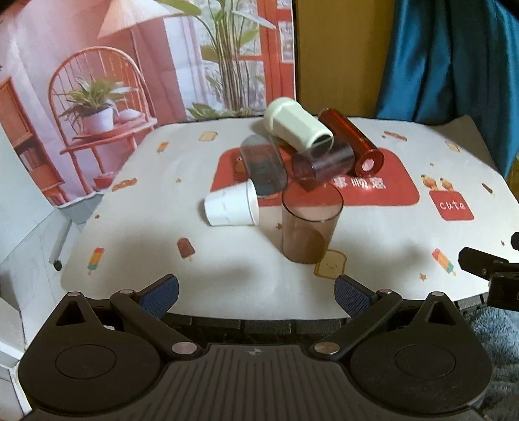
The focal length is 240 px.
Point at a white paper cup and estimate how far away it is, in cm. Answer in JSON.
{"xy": [233, 205], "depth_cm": 30.6}
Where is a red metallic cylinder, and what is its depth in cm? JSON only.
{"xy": [368, 155], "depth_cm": 35.8}
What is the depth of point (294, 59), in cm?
62.5
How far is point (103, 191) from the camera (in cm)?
88.8
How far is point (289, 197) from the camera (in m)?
0.261
